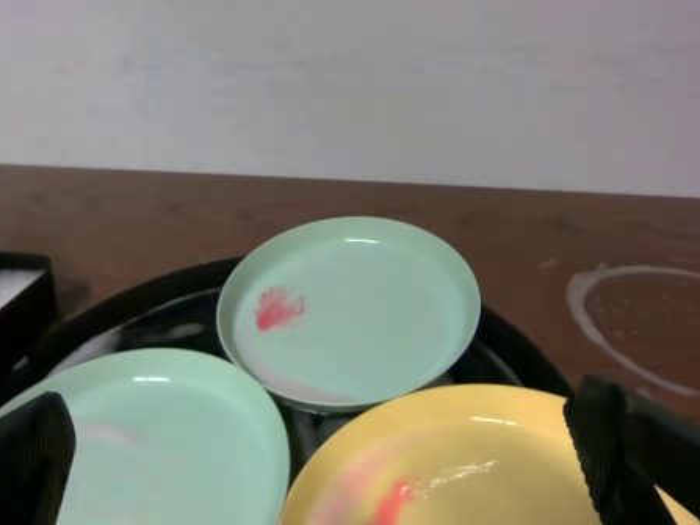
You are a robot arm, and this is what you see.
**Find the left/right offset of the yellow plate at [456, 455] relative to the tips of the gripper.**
right by 7.8 centimetres

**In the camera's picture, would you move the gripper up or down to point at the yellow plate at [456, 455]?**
down

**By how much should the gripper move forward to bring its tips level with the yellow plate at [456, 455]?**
12.5 centimetres

